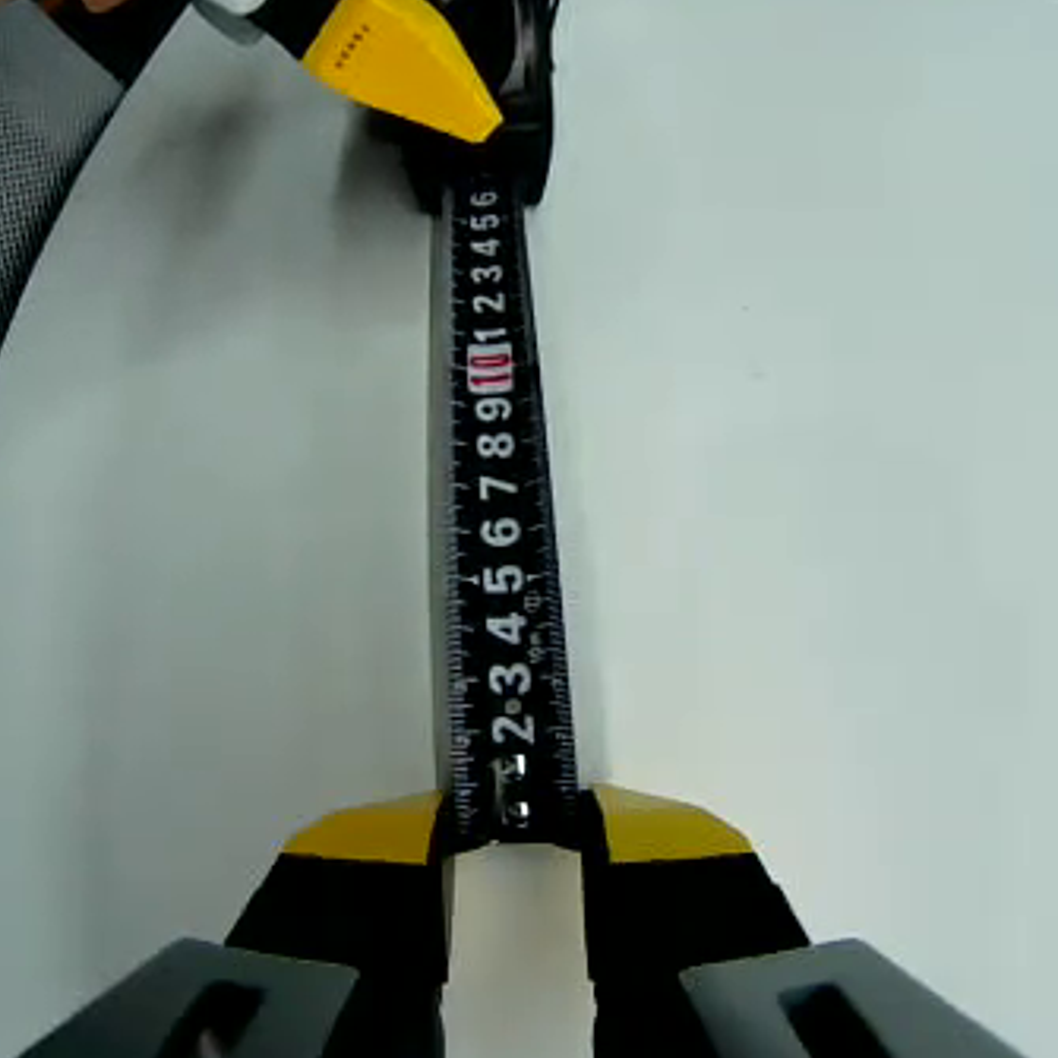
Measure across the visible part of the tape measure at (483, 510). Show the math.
Real span: about 2.2 cm
Edges: (442, 514), (549, 505)
Span in pixels = sqrt((549 - 442)^2 + (514 - 505)^2) = 107 px
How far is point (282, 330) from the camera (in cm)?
17.8
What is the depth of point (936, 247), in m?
0.183
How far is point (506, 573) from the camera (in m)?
0.135
